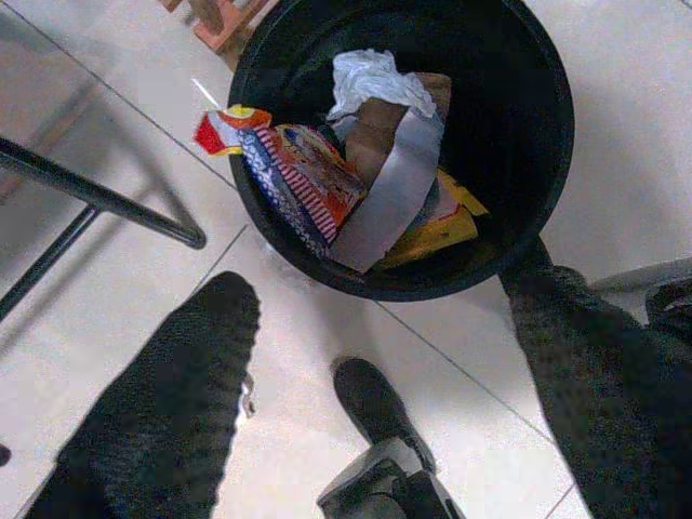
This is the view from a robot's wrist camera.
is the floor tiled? yes, light-colored tiles
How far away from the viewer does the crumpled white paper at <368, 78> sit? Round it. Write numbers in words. Forty-two centimetres.
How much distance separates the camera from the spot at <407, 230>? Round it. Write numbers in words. Forty-three centimetres.
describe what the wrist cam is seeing A black bin holding wrappers, cardboard and crumpled white material sits on a tiled floor, with dark gripper fingers on both sides and a person's shoe below.
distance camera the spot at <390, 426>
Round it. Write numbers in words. Fifty-two centimetres.
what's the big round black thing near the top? a trash bin
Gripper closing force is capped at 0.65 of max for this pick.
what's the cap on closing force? Closing force is capped at 0.65 of max.
